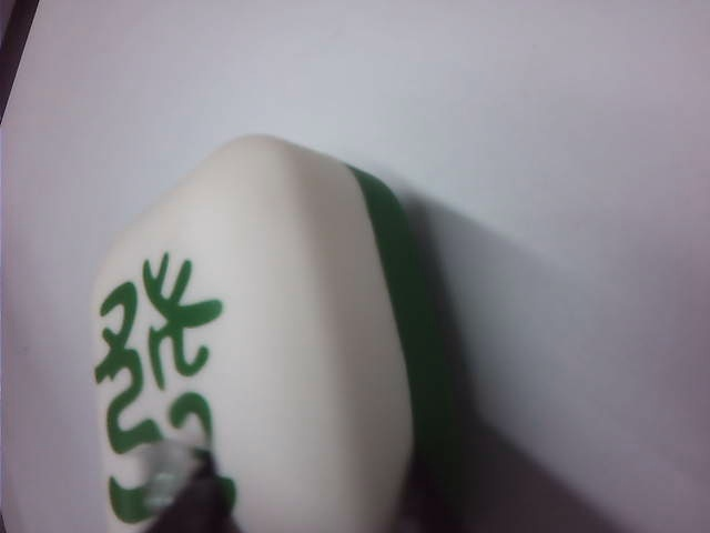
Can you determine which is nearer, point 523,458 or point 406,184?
point 523,458

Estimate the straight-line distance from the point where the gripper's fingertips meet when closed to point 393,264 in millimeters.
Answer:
44

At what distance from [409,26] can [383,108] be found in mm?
27

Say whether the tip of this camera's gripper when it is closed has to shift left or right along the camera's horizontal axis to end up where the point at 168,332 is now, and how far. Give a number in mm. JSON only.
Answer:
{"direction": "left", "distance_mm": 32}

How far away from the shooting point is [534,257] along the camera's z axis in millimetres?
131

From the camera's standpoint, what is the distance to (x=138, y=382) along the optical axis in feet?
0.371

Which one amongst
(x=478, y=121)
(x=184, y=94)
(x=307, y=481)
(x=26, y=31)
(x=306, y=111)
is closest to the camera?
(x=307, y=481)

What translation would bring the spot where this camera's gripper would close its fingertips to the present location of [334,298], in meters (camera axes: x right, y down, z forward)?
(0.004, -0.031, 0.001)

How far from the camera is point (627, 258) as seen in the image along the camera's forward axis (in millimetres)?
117

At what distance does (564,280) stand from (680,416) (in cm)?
3.8

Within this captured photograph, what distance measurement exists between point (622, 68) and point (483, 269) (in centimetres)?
6.0

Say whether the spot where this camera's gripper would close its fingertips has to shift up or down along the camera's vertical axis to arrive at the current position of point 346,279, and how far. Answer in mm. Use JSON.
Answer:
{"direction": "up", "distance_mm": 34}

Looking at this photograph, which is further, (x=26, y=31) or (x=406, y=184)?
(x=26, y=31)

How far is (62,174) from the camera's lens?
335mm

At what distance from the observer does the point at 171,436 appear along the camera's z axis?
4.02 inches

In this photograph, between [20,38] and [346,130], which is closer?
[346,130]

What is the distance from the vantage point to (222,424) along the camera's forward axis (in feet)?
0.306

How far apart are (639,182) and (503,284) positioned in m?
0.040

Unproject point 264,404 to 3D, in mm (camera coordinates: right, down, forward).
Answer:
(-17, 25, 90)

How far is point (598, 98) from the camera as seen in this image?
5.00 inches

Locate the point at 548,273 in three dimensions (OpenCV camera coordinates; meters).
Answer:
(0.047, 0.002, 0.128)

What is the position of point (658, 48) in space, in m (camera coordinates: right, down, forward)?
(0.070, -0.051, 0.120)

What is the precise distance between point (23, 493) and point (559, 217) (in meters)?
0.337

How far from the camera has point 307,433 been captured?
0.283ft

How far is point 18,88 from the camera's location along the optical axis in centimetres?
42.3

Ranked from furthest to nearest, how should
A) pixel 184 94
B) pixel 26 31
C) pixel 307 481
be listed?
pixel 26 31 → pixel 184 94 → pixel 307 481
